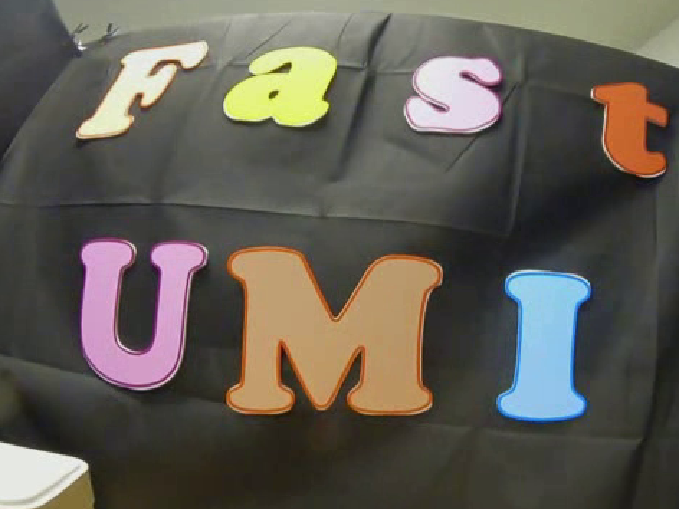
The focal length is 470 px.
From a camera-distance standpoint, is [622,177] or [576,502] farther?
[622,177]

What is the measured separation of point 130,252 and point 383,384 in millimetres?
518

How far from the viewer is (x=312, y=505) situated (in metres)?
0.622

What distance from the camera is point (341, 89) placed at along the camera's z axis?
0.923 metres

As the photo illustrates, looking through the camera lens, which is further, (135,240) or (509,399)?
(135,240)

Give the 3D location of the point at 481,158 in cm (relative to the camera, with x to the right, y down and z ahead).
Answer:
(23.2, -19.6, 79.0)

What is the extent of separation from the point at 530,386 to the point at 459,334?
0.138 m

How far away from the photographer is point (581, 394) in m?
0.613

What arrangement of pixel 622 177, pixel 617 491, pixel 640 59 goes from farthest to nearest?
pixel 640 59 > pixel 622 177 > pixel 617 491

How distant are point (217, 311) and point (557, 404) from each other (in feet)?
1.790

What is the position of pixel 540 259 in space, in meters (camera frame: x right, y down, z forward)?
(0.313, 0.000, 0.705)

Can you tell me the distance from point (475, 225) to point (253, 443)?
1.680 ft

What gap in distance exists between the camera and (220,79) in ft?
3.233

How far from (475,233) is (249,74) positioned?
65.5 centimetres

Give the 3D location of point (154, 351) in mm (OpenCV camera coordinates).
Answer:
(-310, 154, 725)

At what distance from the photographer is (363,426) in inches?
25.24

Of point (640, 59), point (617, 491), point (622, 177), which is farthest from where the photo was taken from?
point (640, 59)

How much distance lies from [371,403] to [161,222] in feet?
1.671

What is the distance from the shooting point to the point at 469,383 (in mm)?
641

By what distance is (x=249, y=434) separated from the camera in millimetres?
662

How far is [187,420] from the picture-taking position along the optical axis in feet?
2.241

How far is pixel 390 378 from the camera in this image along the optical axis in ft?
2.148

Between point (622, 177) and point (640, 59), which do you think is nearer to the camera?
point (622, 177)
